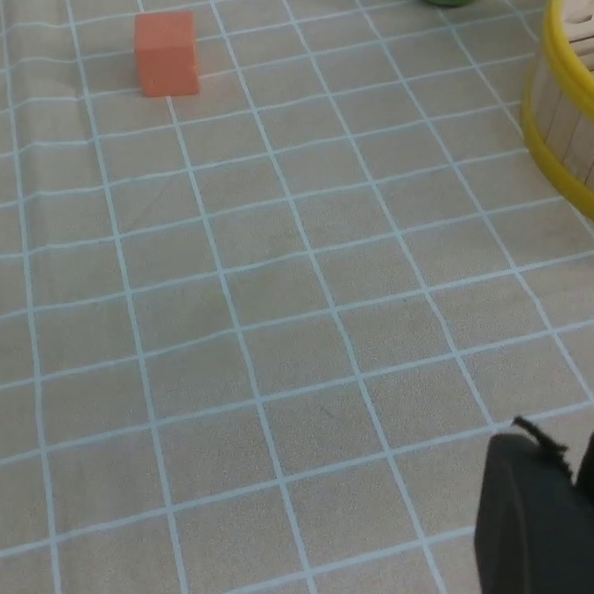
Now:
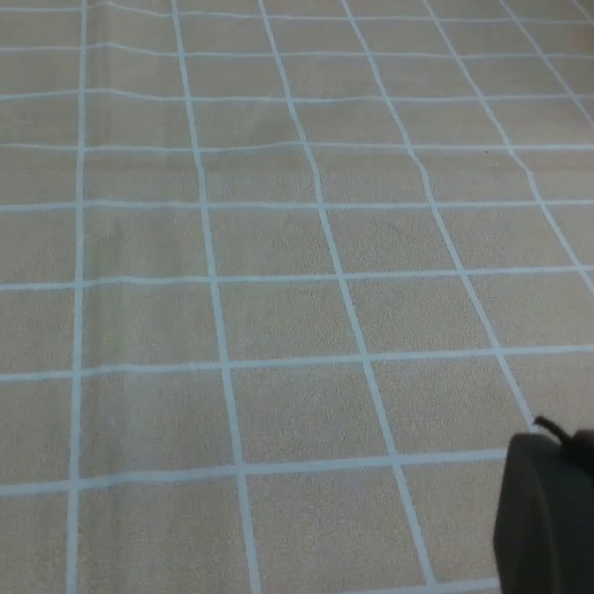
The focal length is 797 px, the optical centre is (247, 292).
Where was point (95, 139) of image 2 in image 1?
[49, 366]
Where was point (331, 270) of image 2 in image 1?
[272, 474]
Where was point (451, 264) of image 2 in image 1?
[378, 446]
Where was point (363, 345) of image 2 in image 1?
[305, 556]
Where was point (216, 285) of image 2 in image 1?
[172, 516]
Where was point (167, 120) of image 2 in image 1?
[111, 325]
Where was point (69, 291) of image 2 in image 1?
[46, 549]
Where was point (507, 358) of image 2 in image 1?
[431, 547]
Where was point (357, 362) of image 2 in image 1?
[301, 579]
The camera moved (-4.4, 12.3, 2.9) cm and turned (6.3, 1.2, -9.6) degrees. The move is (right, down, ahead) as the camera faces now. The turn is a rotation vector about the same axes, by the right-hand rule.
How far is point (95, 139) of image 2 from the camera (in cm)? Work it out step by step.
Match in image 1: (49, 366)
Lens distortion: small
Without the rotation = (49, 366) rotated by (-6.3, -1.2, 9.6) degrees = (11, 419)
Parallax in y = 419 - 139 = 280 px
Pixels from centre = 419 - 292 = 127 px
Depth = (focal length * move down - pixels from centre * move ahead) / parallax = (797 * 12.3 - 127 * 2.9) / 280 = (9803.1 - 368.3) / 280 = 9434.8 / 280 = 33.7 cm
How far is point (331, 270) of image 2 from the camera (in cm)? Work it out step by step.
Match in image 1: (272, 474)
Lens distortion: small
Without the rotation = (272, 474) rotated by (-6.3, -1.2, 9.6) degrees = (217, 569)
Parallax in y = 569 - 270 = 299 px
Pixels from centre = 569 - 292 = 277 px
Depth = (focal length * move down - pixels from centre * move ahead) / parallax = (797 * 12.3 - 277 * 2.9) / 299 = (9803.1 - 803.3) / 299 = 8999.8 / 299 = 30.1 cm
